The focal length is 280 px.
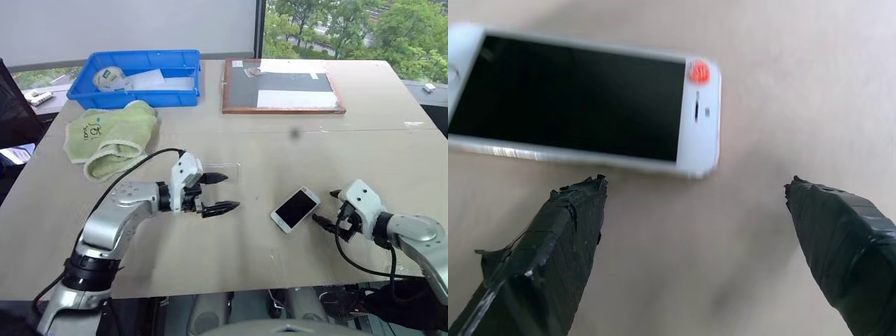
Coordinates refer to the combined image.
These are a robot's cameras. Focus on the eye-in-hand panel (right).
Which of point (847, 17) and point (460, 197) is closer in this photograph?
point (460, 197)

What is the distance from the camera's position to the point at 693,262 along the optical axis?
0.105 metres

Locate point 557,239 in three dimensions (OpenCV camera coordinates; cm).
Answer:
(-2.5, 1.6, 6.1)

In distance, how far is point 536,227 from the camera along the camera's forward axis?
0.063m

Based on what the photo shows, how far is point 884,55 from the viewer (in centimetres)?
15.9

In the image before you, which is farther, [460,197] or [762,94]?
[762,94]

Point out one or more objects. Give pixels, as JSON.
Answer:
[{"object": "small white smartphone", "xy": [588, 104]}]

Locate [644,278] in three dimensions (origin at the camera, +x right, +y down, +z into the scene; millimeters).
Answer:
(-9, 40, 99)

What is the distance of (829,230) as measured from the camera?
0.073 metres

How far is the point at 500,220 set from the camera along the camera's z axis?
10.2 cm

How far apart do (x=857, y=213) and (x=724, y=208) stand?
0.053m

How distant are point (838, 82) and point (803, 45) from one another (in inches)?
1.10

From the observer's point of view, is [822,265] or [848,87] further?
[848,87]

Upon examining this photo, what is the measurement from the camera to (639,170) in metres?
0.114

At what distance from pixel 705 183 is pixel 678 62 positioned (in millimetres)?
61

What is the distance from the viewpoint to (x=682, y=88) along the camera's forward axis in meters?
0.127

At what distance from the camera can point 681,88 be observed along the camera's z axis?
127 mm

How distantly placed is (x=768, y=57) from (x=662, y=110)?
0.224 ft
